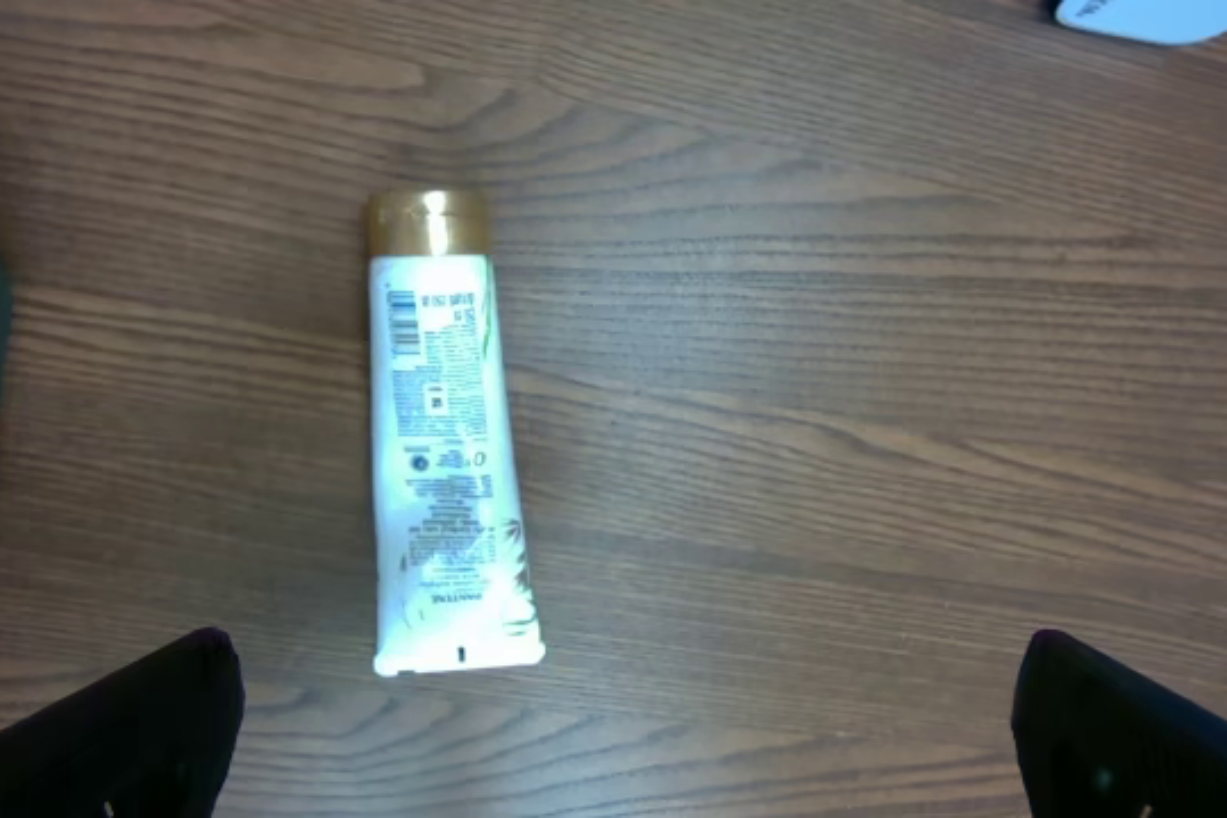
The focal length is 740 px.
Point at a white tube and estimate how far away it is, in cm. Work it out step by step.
Position in the image: (457, 605)
Edges: (421, 194), (461, 669)
Size in pixels = √((461 − 421)² + (669 − 194)²) = 477 px
Actual size ≈ 21.0 cm
Depth = focal length × actual size ÷ size in pixels = 740 × 21.0 ÷ 477 = 32.6 cm
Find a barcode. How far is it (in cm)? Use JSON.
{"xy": [401, 298], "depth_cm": 29.0}
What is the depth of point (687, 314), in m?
0.348
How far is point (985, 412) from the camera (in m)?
0.376
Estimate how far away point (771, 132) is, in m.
0.346
